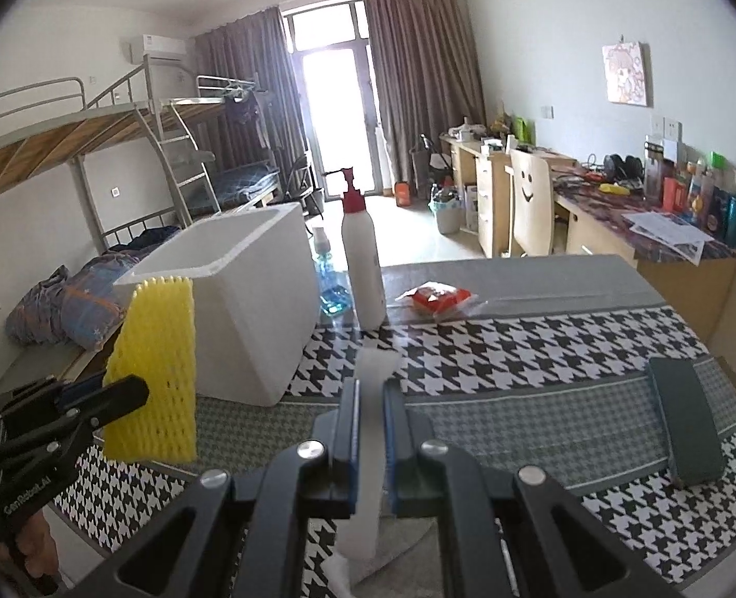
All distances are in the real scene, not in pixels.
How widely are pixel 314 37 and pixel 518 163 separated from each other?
3.354 meters

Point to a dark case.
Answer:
(686, 419)

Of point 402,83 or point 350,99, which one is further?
point 350,99

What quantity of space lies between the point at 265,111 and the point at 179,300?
3.682 meters

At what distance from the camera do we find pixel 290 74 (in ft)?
9.518

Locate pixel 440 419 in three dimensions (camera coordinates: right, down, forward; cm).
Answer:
(6.5, 10.9, 26.9)

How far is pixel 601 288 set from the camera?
0.393m

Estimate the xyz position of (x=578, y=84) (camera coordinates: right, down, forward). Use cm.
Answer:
(113.7, -117.9, 114.3)

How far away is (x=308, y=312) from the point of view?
0.389m

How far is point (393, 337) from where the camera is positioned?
0.379 metres

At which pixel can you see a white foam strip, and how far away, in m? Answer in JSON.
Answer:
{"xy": [370, 449], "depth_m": 0.105}

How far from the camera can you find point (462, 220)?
246.3 centimetres

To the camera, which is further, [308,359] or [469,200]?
[469,200]

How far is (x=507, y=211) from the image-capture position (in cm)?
166.3

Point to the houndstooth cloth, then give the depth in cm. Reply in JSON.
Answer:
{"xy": [551, 347], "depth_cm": 31.8}

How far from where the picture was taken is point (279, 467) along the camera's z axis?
0.068 meters

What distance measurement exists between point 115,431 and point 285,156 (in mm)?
3773

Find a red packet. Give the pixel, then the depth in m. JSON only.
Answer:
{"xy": [437, 297], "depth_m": 0.393}

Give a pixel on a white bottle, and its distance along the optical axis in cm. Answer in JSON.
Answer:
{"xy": [364, 274], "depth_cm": 35.8}

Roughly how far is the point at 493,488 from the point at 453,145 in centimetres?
293.5

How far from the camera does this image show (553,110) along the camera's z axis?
5.042ft

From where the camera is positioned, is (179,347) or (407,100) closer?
(179,347)

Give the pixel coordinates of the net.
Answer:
(155,367)
